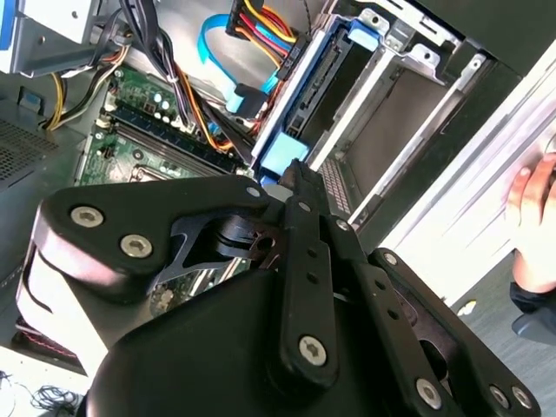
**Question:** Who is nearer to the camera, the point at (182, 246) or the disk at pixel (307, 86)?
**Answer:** point at (182, 246)

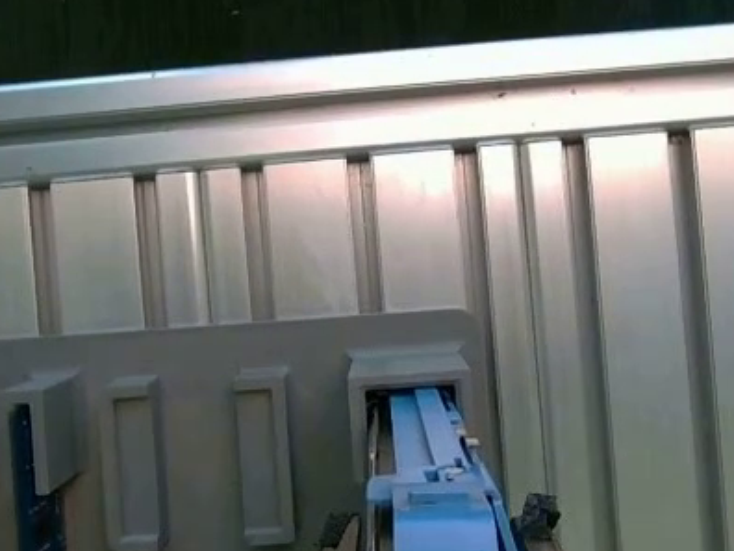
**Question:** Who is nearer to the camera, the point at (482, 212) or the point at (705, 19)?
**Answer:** point at (482, 212)

